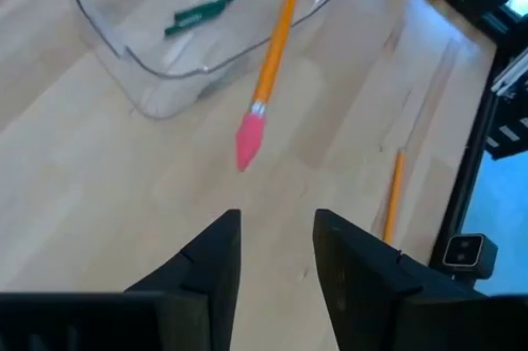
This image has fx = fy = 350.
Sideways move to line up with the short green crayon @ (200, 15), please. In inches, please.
Left: 2.6 in.
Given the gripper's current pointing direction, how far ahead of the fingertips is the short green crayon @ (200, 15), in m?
Approximately 0.358 m.
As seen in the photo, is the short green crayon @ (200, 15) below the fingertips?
No.
